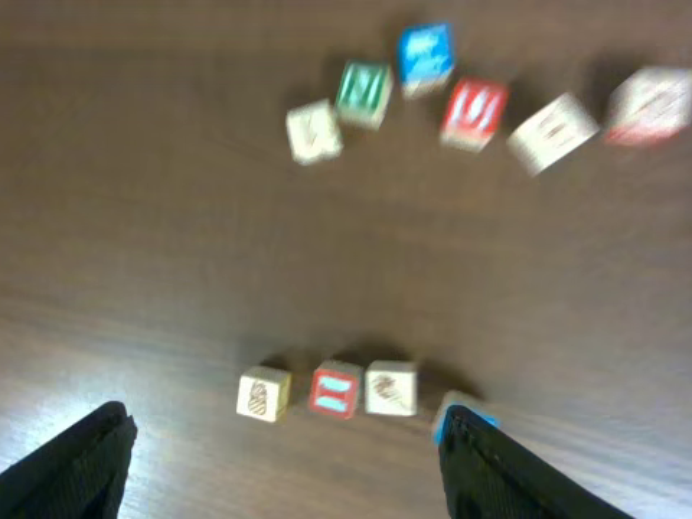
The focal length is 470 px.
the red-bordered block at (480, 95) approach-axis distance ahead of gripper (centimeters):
24.3
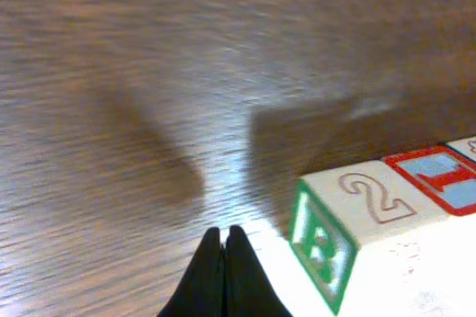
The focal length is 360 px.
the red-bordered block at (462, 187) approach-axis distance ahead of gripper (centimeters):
1.5
